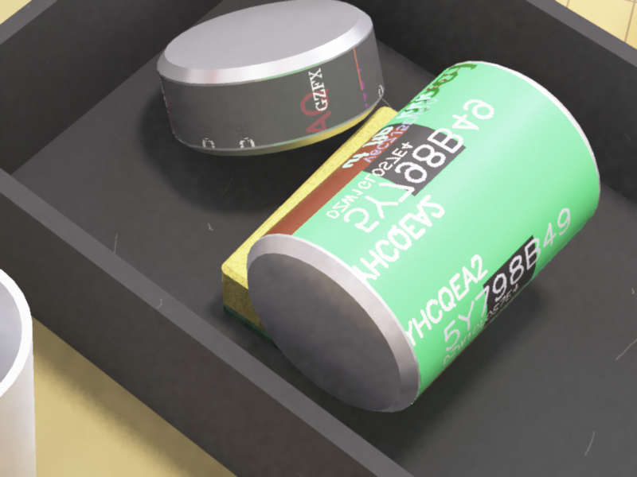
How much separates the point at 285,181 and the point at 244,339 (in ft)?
0.25

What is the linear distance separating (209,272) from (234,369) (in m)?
0.11

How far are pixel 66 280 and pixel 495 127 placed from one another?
15.9cm

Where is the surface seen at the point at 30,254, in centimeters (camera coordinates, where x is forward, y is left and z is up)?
(62.6, 10.2, -0.6)

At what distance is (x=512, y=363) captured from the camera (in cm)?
65.5

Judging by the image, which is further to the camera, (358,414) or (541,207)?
(358,414)

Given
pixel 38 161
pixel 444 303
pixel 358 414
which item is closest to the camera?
pixel 444 303

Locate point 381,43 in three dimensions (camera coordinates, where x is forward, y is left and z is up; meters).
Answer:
(0.746, -0.027, 0.083)

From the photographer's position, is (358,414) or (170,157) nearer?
(358,414)

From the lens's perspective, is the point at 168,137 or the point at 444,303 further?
the point at 168,137

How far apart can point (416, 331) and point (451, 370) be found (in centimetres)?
10.3

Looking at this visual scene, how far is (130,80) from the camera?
731mm

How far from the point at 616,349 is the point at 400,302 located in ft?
0.46

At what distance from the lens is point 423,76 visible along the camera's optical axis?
0.74 meters

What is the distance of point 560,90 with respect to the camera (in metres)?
0.69

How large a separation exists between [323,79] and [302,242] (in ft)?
0.36

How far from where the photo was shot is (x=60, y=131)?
71.3cm

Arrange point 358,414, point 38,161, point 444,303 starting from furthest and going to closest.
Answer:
point 38,161
point 358,414
point 444,303

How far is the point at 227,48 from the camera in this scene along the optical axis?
0.67 m

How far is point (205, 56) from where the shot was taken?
2.188 ft

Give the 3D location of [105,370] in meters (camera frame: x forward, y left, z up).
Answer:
(0.650, 0.079, -0.049)

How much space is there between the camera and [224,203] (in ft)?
2.28

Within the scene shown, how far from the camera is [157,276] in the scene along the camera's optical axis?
26.56 inches
